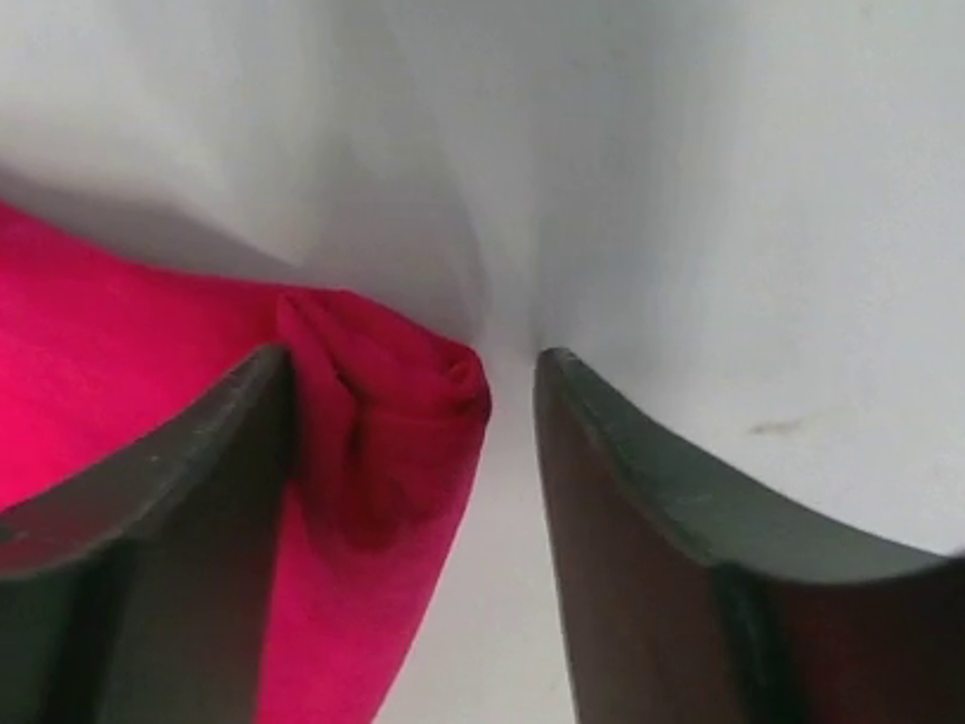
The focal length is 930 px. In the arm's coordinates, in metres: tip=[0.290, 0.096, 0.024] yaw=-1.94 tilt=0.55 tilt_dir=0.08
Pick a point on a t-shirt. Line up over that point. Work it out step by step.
T-shirt: pixel (374, 398)
Spot straight below the gripper: (412, 367)
Gap right in the picture ≈ -0.005 m
Gap up in the picture ≈ -0.003 m
Picture right, in the arm's axes = (cos(yaw), sin(yaw)) = (cos(-1.94), sin(-1.94)) = (-0.361, -0.933)
Picture up, in the arm's axes = (-sin(yaw), cos(yaw)) = (0.933, -0.361)
Move = gap right * picture right + gap up * picture up = -0.005 * (-0.361, -0.933) + (-0.003) * (0.933, -0.361) = (-0.001, 0.006) m
Target = tip + move = (0.290, 0.096) + (-0.001, 0.006) = (0.289, 0.102) m
Distance to move = sqrt((-0.001)^2 + 0.006^2) = 0.006 m
Lined up before moving (within 0.02 m)? 0.006 < 0.02, so yes
